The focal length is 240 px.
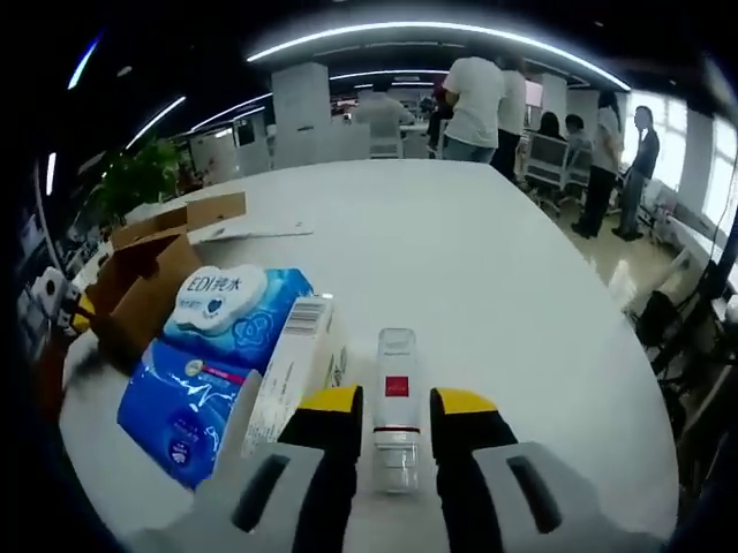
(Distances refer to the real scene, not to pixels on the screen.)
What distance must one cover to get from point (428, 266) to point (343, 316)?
129mm

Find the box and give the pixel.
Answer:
(144,288)

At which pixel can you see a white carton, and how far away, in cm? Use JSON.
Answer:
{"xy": [294, 369], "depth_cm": 12.2}

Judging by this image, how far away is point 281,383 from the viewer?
0.378 feet

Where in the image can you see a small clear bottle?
(396, 403)

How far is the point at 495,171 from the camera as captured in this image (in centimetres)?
75.2

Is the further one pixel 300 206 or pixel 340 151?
pixel 340 151

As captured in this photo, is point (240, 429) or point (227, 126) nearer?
point (240, 429)

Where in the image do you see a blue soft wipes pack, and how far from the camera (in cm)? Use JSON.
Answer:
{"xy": [209, 353], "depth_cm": 14.2}

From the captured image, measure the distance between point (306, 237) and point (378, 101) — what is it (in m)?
2.51

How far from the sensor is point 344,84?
11.936ft

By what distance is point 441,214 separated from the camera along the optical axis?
432 millimetres

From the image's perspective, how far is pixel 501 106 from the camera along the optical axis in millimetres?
1423

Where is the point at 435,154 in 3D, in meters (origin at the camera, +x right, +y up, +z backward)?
(0.550, 1.396, -2.380)

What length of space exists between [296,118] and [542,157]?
4.47 m

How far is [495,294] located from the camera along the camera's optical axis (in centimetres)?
26.6

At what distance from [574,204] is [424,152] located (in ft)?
8.35

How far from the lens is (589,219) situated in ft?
6.90

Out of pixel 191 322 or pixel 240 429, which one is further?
pixel 191 322

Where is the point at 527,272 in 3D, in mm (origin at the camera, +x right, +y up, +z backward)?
(196, 13, -296)

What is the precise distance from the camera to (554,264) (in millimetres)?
309
